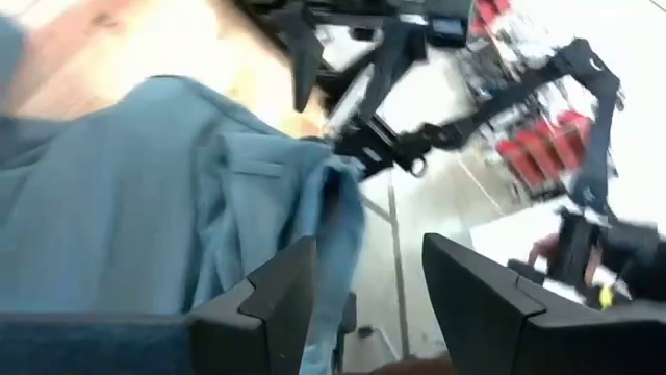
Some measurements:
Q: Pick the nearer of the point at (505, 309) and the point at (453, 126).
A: Going with the point at (505, 309).
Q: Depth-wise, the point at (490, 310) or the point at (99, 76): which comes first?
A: The nearer one is the point at (490, 310).
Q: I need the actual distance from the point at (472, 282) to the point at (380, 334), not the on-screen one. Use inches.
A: Estimated: 69.0 inches.
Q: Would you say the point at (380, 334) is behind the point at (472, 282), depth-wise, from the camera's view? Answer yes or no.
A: Yes
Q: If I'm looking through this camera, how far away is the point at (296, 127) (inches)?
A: Roughly 21.7 inches from the viewpoint.
